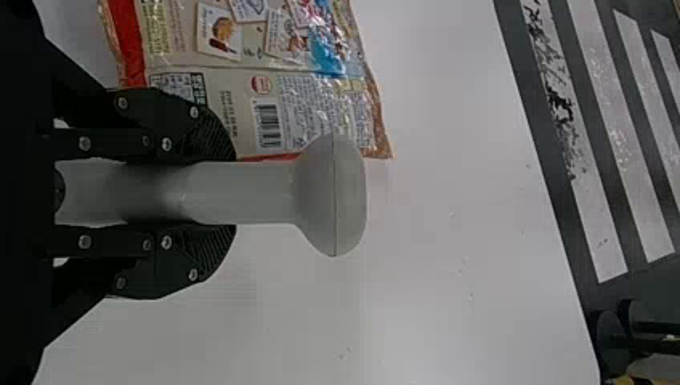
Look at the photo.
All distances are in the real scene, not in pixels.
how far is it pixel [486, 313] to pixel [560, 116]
About 7.5 feet
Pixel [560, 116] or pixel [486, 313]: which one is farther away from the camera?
Pixel [560, 116]
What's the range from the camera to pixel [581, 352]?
About 1.5 feet
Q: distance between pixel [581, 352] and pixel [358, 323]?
About 1.2 feet
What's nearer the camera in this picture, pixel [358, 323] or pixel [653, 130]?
Pixel [358, 323]
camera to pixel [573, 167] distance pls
About 7.0 feet
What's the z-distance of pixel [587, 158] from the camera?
About 7.5 feet
